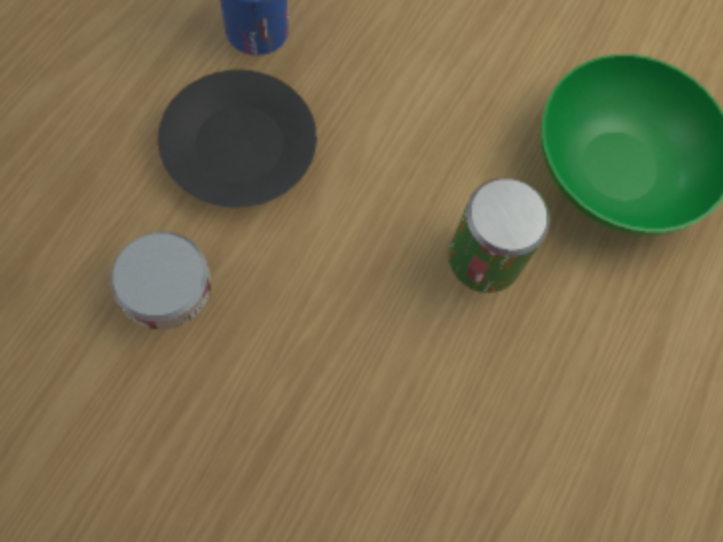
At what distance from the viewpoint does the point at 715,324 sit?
0.80 metres

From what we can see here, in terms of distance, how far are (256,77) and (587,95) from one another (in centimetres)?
34.3

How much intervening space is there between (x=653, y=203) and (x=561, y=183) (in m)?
0.13

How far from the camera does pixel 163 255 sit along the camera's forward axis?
761mm

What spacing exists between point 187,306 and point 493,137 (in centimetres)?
35.4

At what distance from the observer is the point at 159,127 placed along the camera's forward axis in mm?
822

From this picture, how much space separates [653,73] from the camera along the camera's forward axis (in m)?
0.84

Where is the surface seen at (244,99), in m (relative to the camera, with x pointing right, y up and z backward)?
(-0.118, 0.174, -0.850)

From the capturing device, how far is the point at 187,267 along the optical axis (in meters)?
0.76

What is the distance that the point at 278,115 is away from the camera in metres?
0.85

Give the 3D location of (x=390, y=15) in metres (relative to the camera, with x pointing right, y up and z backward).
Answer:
(0.032, 0.280, -0.904)

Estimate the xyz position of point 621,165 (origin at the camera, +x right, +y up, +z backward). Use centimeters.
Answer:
(27.1, 11.0, -85.2)

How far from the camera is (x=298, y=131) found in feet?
2.74

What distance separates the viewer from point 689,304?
2.654 feet

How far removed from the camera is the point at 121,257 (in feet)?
2.49
